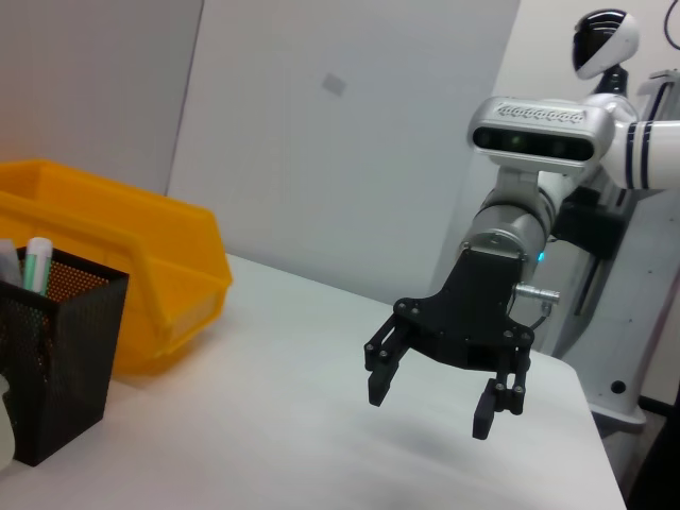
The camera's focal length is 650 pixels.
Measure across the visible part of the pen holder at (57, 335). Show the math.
Physical size ≈ 13.5 cm
Opposite edges: (30, 464), (69, 254)
Size in pixels = sqrt((69 - 30)^2 + (464 - 254)^2) = 214 px
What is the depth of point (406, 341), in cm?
42.8
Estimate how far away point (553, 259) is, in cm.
256.2
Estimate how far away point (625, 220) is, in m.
1.970
